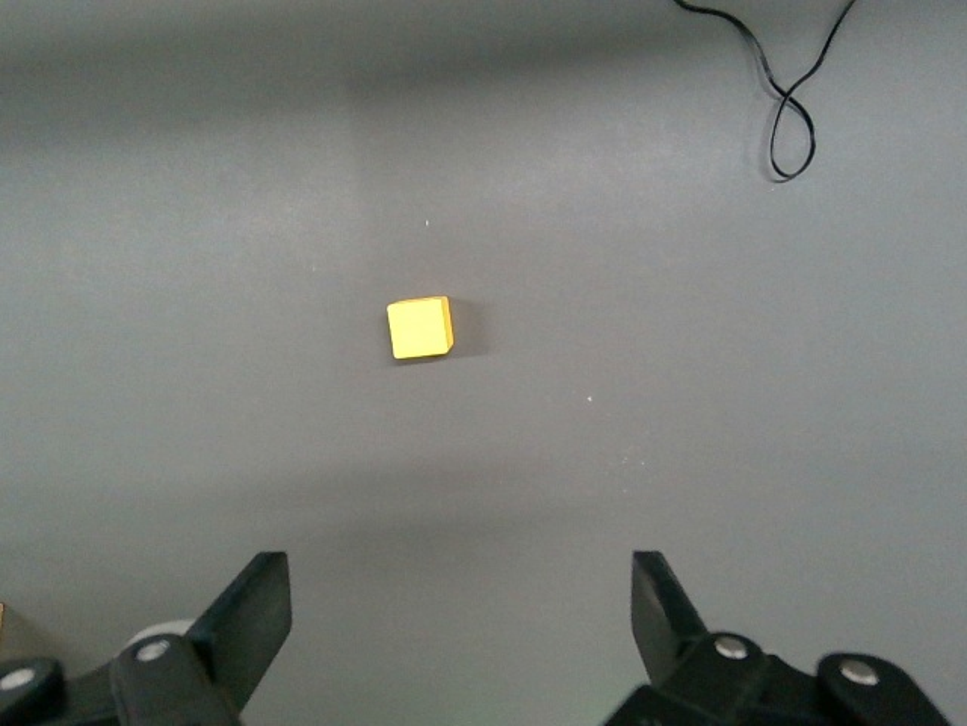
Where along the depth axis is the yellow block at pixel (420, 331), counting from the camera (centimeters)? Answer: From the viewpoint of this photo, the yellow block at pixel (420, 331) is 53.5 cm away.
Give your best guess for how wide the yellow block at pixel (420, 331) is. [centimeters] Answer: The span of the yellow block at pixel (420, 331) from edge to edge is 5.5 cm.
